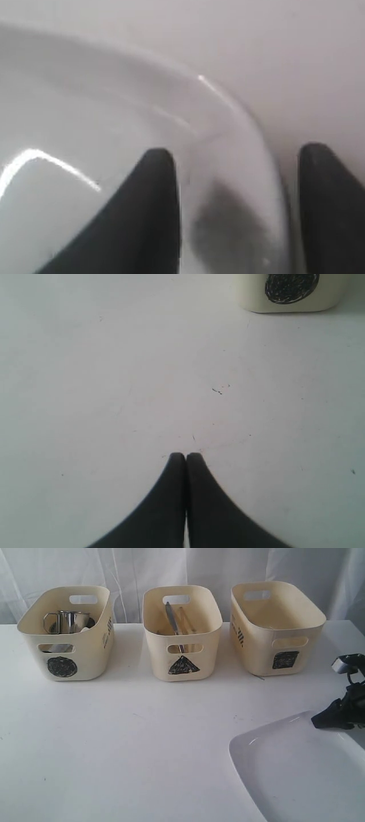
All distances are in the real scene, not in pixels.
1. Length of the straight line joining the point at (272, 108) and the point at (341, 7)?
3.2 centimetres
2. The point at (173, 223) — depth?
12.9 centimetres
3. the depth at the point at (177, 249)?
13.0 centimetres
4. camera to the point at (224, 35) distance pls
15.0 centimetres
5. How far back from the lens is the point at (17, 176)?
16.7 centimetres
6. Quick one: depth of the point at (272, 108)?
14.6 centimetres
7. Find the real distance, not the image one, between the point at (265, 228) and the point at (177, 249).
2.5 centimetres
8. The point at (265, 228): less than 9 centimetres from camera?
No
